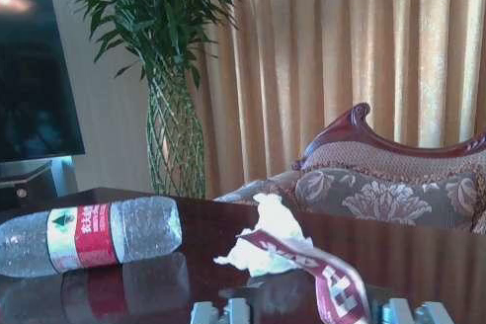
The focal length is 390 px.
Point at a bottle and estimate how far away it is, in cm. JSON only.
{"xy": [56, 241], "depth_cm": 35.5}
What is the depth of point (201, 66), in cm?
260.6
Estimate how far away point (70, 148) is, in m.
2.182
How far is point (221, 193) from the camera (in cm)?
284.9
